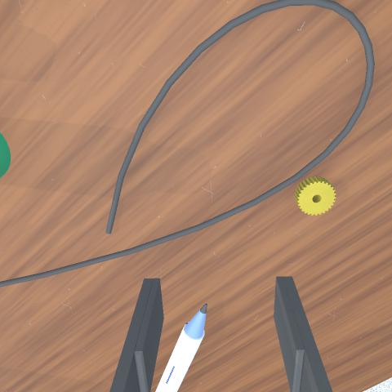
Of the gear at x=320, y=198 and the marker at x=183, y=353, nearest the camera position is the gear.
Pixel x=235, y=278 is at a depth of 27.2 centimeters.
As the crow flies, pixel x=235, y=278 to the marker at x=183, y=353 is 8.0 centimeters.
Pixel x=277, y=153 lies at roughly 22.5 centimeters from the camera.
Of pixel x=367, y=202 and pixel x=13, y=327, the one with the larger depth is pixel x=13, y=327.
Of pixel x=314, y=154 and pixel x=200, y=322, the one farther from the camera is pixel x=200, y=322.
